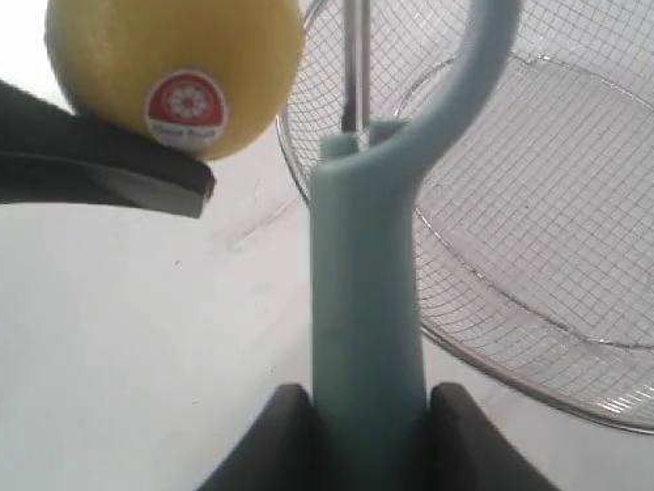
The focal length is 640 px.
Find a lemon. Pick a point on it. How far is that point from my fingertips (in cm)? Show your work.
Where the fingertips would meet: pixel (365, 457), depth ≈ 12.0 cm
Lemon: pixel (190, 67), depth ≈ 12.2 cm
Ahead = object depth - fingertip depth = 12.2 - 12.0 = 0.2 cm
Right of the fingertips ≈ -3.3 cm
Down from the fingertips ≈ -7.3 cm
Distance = √(ahead² + right² + down²) = √(0.2² + (-3.3)² + (-7.3)²) = 8.0 cm
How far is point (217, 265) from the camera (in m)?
0.378
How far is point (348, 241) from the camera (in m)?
0.107
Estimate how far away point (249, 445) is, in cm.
9.3
